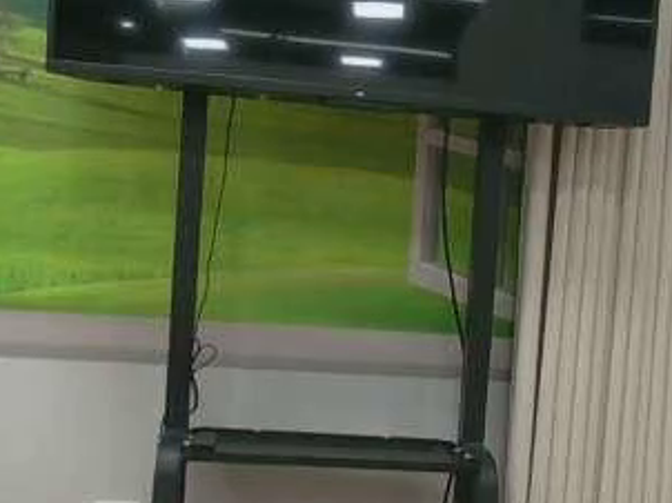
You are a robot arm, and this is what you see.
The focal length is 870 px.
1. Estimate the distance between the camera and the point at [590, 501]. I need it in feet. No need to be exact. Leave out the unit.
5
2. From this vantage point, how far off is the point at [230, 76] in feet? No need to be exact. Leave out the unit.
5
3. Checking: how far is the point at [223, 119] from my camera right now in feet? No need to be exact. Leave out the unit.
5
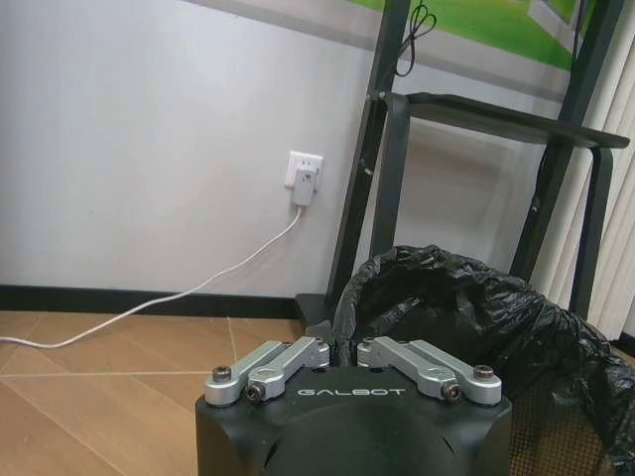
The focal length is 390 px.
4. Estimate the distance between the camera and the point at [478, 125]. I need it in feet. No need to be exact. Leave out the unit.
3
5. From this vantage point, how far off is the point at [546, 216] in feet? No need to be exact. Leave out the unit.
3
6. Checking: how far is the point at [353, 128] from my camera right now in feet? No need to be exact. Leave out the unit.
3
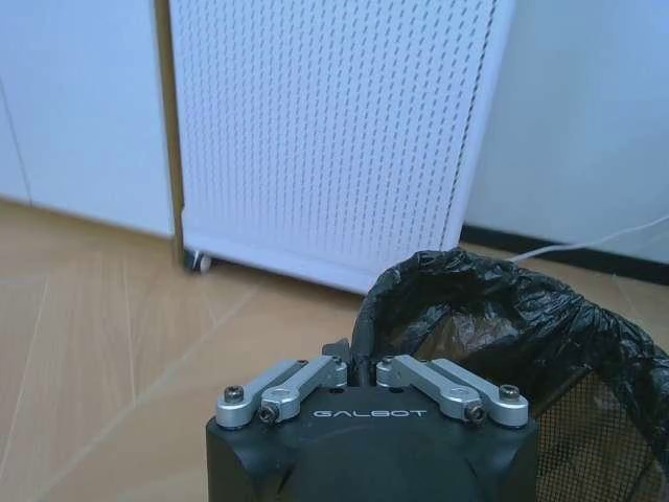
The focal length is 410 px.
7. Estimate the distance between the camera and the point at [156, 192]. I need it in feet. No need to be exact. Leave out the unit.
3
8. From this vantage point, how far off is the point at [280, 117] in feet? No need to be exact. Leave out the unit.
2
9. Checking: how far is the point at [1, 210] from my camera right now in feet? No need to be exact. Leave out the unit.
4
